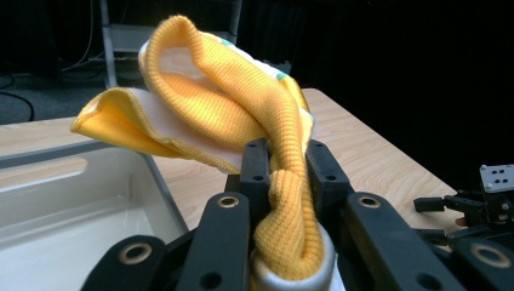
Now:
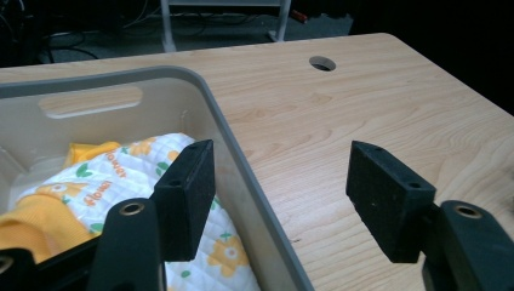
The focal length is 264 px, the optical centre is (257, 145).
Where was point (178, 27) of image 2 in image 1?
[123, 71]
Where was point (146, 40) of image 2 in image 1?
[87, 84]
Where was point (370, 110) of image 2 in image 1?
hidden
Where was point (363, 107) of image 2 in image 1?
hidden
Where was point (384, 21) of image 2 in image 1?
[316, 71]
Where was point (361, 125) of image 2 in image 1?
hidden
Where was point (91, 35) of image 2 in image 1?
[22, 78]
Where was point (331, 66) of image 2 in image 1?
hidden
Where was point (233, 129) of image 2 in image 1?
[177, 186]
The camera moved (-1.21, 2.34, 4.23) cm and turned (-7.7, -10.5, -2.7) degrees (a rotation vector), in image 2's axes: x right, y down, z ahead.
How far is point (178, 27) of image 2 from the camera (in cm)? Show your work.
In image 1: (123, 71)
Lens distortion: small
Corrected for the turn = (123, 71) rotated by (7.7, 10.5, 2.7) degrees = (179, 33)
Shift in y = 33 − 27 = 6 px, too small to triangulate
Depth by eye ≈ 181.9 cm
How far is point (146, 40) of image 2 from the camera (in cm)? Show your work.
In image 1: (87, 84)
Lens distortion: small
Corrected for the turn = (87, 84) rotated by (7.7, 10.5, 2.7) degrees = (147, 46)
Shift in y = 46 − 40 = 6 px, too small to triangulate
Depth by eye ≈ 167.7 cm
